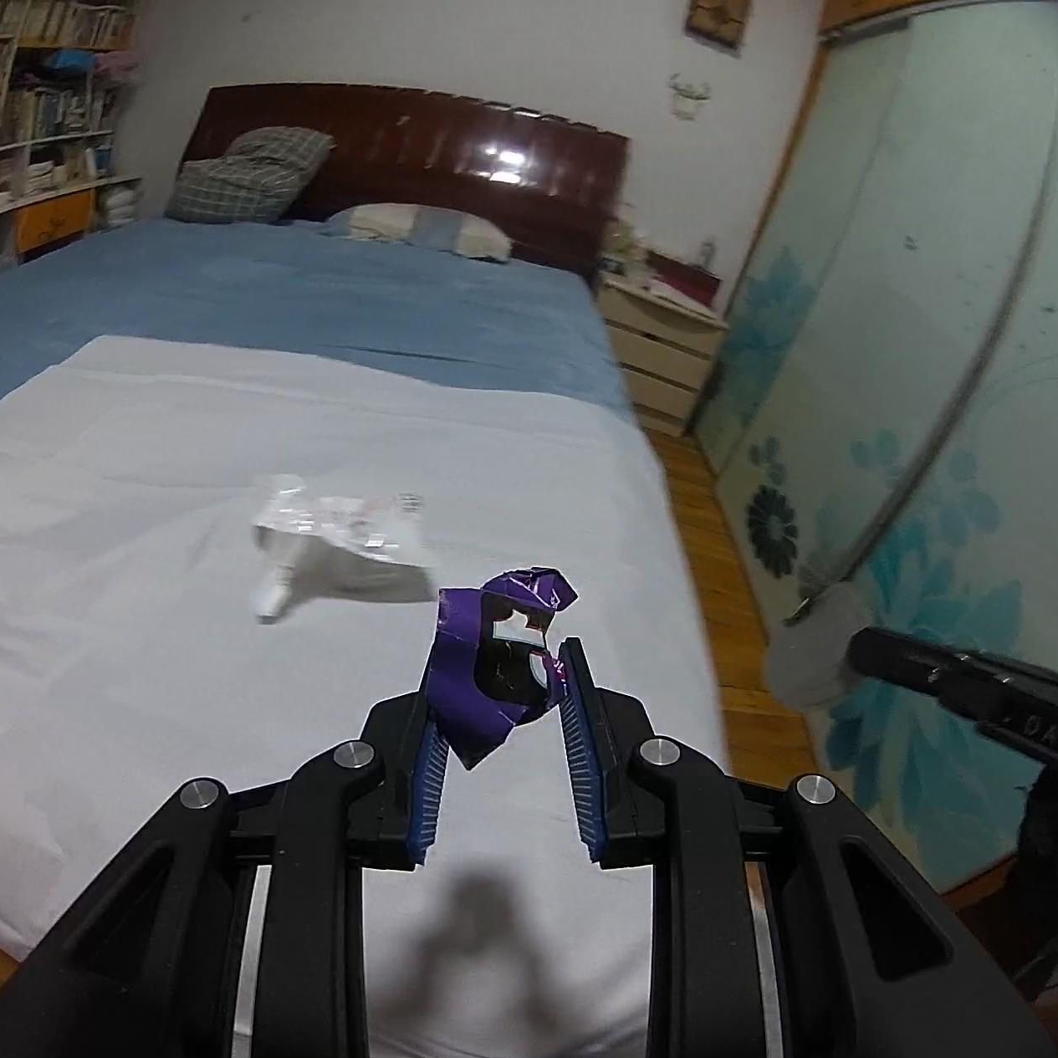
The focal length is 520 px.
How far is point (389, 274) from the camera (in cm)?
108.1
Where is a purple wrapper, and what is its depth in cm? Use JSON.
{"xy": [492, 677], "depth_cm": 10.0}
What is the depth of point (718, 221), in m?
1.708
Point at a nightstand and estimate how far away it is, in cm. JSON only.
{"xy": [663, 345], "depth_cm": 173.9}
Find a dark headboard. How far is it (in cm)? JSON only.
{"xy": [543, 175], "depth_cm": 159.0}
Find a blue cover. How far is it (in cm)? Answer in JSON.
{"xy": [441, 319], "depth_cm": 88.0}
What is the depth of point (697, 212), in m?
1.699
